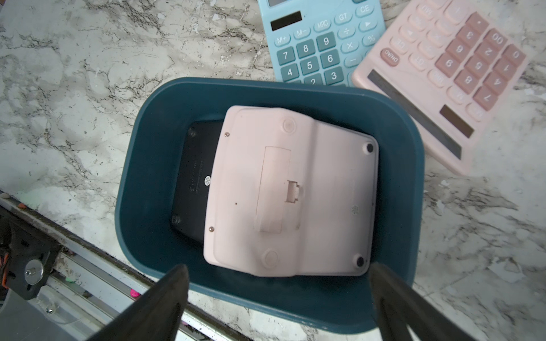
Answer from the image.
Which lies at a shorter distance from the camera: the pink calculator located at (295, 192) or the light blue calculator located at (319, 44)?
pink calculator
Does the dark teal storage box located at (148, 176) fall at a range of less than 50cm from the camera? Yes or no?
Yes.
what depth is pixel (70, 174) at
Report lengths in cm. Just the number.
27.0
Any idea how far the pink calculator located at (295, 192) is from the dark teal storage box located at (148, 176), in cm? Just the number.
15.6
Estimate the real-world distance between pixel (70, 174) and the light blue calculator located at (319, 44). Report lengths in cm. Just the number.
36.8
Taking depth into account, what's the distance between pixel (236, 102) and pixel (144, 154), in cm? Just the number.
10.3
